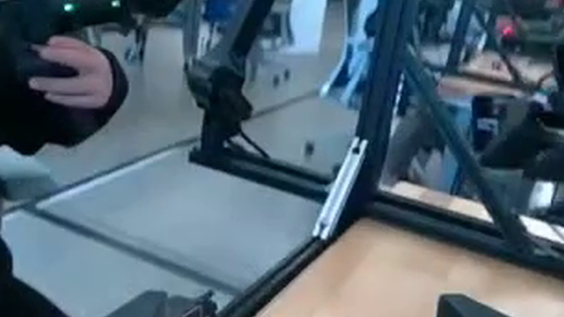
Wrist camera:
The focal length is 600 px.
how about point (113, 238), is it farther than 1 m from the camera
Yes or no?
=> Yes.
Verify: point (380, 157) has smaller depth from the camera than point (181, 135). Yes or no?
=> Yes.
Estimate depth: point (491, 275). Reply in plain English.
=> Roughly 0.73 m.
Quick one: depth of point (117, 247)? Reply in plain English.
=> Its depth is about 2.34 m.
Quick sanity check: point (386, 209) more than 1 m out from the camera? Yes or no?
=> No.
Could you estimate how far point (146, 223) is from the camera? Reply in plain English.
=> Maybe 2.59 m.
